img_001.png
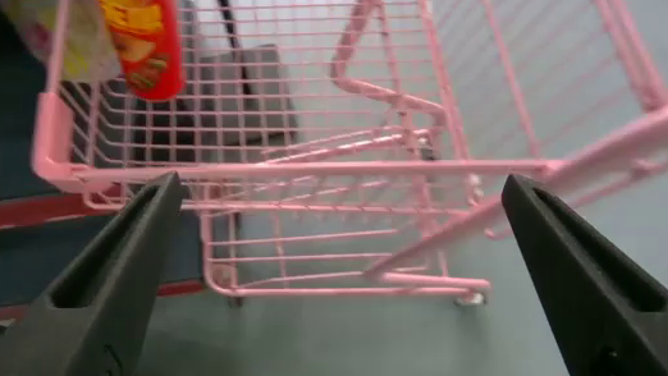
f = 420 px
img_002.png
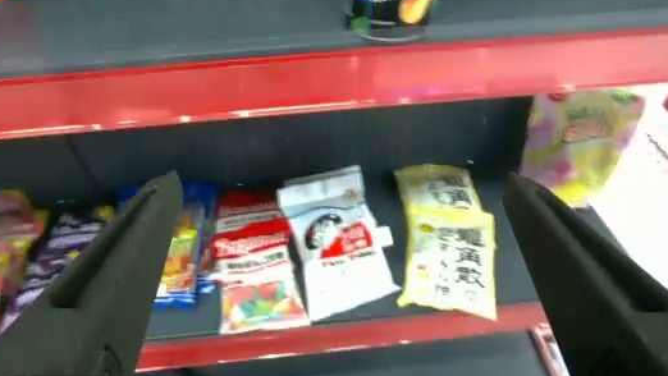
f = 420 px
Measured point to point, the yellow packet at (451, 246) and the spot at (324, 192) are 21.5 centimeters apart.
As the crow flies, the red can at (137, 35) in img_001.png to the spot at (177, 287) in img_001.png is 63.8 centimeters.
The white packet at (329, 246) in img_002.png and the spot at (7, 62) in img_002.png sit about 45.4 centimeters from each other.
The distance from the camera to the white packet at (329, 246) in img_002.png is 63.7 centimeters.
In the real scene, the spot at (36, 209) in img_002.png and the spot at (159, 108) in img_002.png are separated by 62.2 centimeters, point to point.
